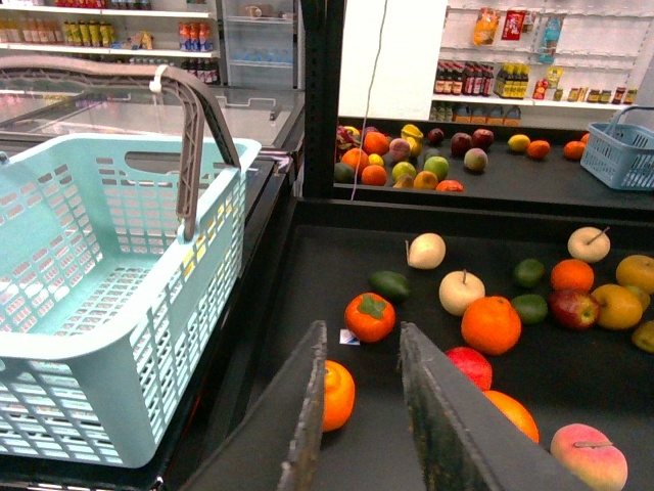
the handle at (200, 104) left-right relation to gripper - left
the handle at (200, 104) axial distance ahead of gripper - 26 centimeters
